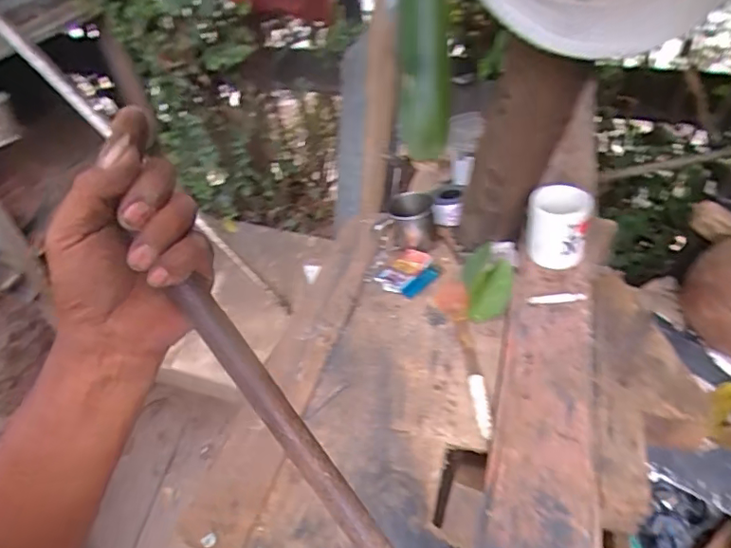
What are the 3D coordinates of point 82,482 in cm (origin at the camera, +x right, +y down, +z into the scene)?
(-17.6, 13.0, 35.4)

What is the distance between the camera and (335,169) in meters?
2.230

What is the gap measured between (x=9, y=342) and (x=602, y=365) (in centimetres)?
197.7

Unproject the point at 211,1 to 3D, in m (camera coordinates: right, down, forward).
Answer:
(-0.471, -0.844, 1.717)

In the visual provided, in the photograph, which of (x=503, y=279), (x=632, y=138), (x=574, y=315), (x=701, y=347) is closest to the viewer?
(x=574, y=315)

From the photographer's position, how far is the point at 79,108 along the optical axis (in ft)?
4.436

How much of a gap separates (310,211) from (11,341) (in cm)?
109.8

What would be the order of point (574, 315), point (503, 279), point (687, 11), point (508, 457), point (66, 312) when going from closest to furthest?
point (66, 312) < point (687, 11) < point (508, 457) < point (574, 315) < point (503, 279)

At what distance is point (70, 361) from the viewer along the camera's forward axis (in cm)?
33.9

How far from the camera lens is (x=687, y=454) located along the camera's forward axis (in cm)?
86.8

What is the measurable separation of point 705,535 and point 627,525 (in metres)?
0.439

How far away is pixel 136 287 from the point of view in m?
0.341

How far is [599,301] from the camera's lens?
2.324 feet

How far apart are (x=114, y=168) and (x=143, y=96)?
1680mm

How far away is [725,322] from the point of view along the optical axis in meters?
0.882

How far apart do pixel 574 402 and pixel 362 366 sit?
0.285 metres

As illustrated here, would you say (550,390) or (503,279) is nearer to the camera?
(550,390)

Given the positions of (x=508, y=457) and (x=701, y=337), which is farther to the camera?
(x=701, y=337)

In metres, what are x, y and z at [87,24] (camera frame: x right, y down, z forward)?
(-1.062, -0.961, 2.173)

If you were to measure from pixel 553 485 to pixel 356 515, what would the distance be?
0.886 ft

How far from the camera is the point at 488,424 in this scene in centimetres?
63.6

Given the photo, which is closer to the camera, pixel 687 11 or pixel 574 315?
pixel 687 11

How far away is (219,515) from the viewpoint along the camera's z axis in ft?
2.039
